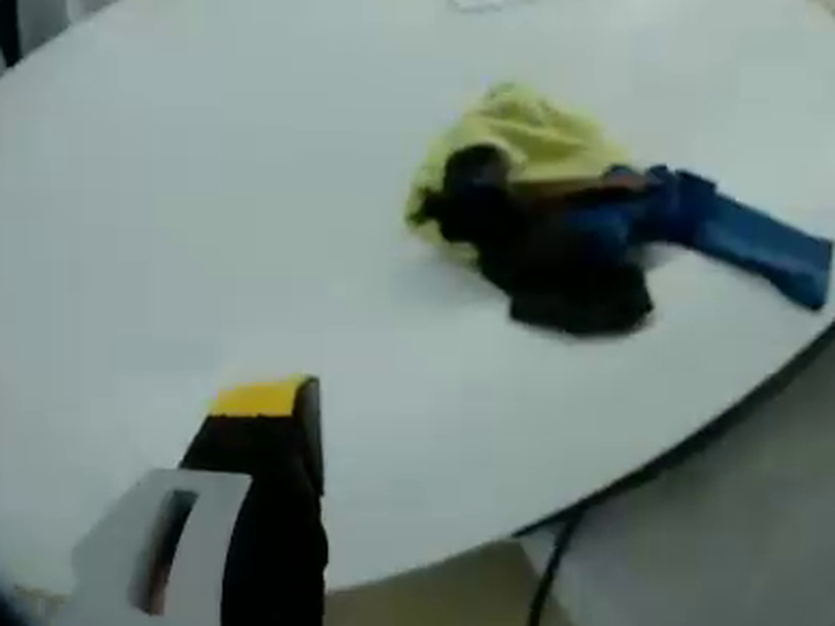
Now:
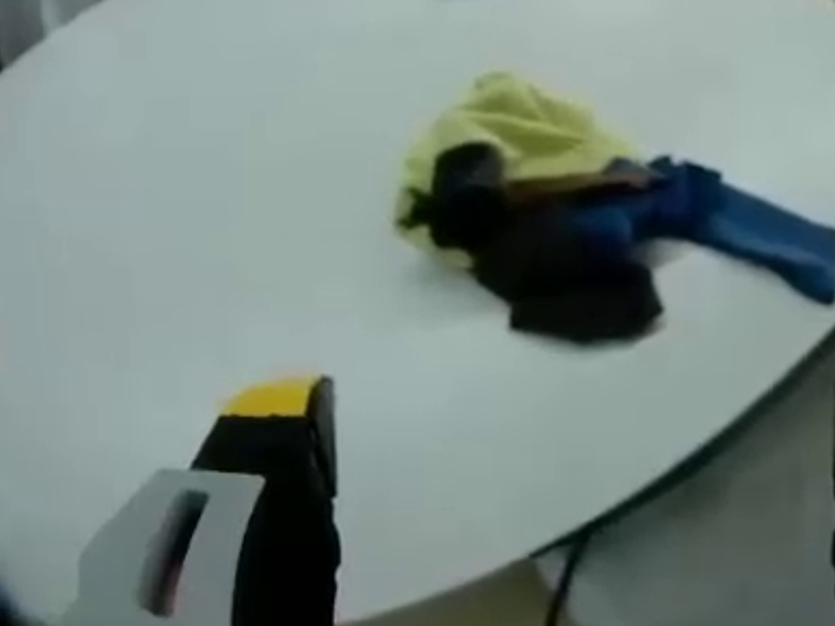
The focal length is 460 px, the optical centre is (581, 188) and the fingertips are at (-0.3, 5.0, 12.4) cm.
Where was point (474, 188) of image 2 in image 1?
[481, 188]
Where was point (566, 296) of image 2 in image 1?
[562, 293]
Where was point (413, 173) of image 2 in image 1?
[425, 173]
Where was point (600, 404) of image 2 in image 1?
[591, 394]
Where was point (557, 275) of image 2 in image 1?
[555, 272]
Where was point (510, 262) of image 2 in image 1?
[511, 258]
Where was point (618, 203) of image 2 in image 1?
[615, 208]
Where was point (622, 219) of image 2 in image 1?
[619, 222]
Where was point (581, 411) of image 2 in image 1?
[572, 400]
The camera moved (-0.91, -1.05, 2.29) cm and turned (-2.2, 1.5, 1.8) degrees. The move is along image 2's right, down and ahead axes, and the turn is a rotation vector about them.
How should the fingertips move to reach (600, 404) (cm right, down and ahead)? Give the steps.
Same point in image 1: (591, 394)
Lens distortion: too large to triangulate
Depth by eye ≈ 27.0 cm
Right of the camera ≈ 1.2 cm
Down from the camera ≈ 13.8 cm
Offset = (right, down, depth) - fingertips = (1.2, 13.8, 27.0) - (-0.3, 5.0, 12.4) = (1.5, 8.8, 14.6) cm
Between the fingers? no
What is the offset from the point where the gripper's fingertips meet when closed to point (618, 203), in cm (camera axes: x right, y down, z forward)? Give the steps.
Same point in image 1: (615, 208)
Lens distortion: small
Corrected for the turn = (615, 208) rotated by (2.2, -1.5, -1.8) degrees = (603, 189)
Disparity in x = 603 - 618 = -15 px
Pixels from centre = 603 - 581 = 22 px
Depth = (focal length × move right - pixels from centre × move ahead) / disparity = (460 × (-0.91) - 22 × 2.29) / (-15) = (-418.6 - 50.38) / (-15) = -468.98 / (-15) = 31.3 cm
Right of the camera = (x - centre x) × depth / focal length = (618 - 581) × 31.3 / 460 = 2.5 cm
Down from the camera = (y - centre y) × depth / focal length = (203 - 188) × 31.3 / 460 = 1.0 cm
Offset = (right, down, depth) - fingertips = (2.5, 1.0, 31.3) - (-0.3, 5.0, 12.4) = (2.8, -4.0, 18.9) cm
Between the fingers? no
